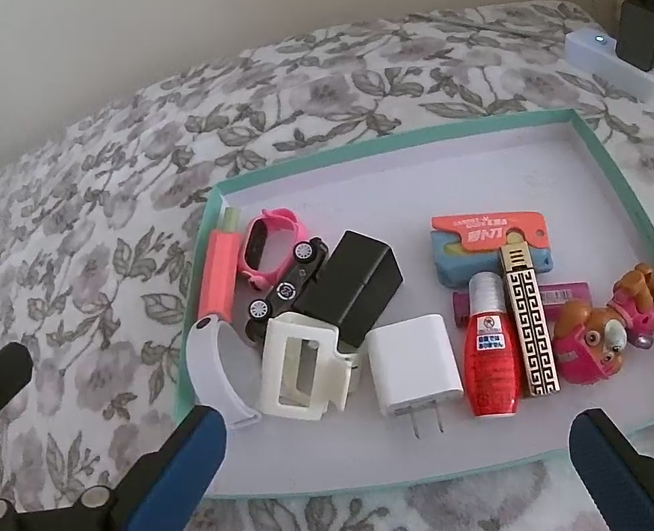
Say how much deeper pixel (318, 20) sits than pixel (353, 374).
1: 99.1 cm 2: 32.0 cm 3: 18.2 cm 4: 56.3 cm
2
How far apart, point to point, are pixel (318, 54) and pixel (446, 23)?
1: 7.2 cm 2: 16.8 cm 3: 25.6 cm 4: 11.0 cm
2
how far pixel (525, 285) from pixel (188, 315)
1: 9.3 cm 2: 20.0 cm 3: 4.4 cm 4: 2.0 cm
2
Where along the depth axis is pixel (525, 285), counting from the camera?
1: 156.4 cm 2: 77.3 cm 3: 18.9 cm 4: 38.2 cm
3
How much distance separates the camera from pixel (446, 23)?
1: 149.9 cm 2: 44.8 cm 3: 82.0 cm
2
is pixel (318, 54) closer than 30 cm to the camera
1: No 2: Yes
1
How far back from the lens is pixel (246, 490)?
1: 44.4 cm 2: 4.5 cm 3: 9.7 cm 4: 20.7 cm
4
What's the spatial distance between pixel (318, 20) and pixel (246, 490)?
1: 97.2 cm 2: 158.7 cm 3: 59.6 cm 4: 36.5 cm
3
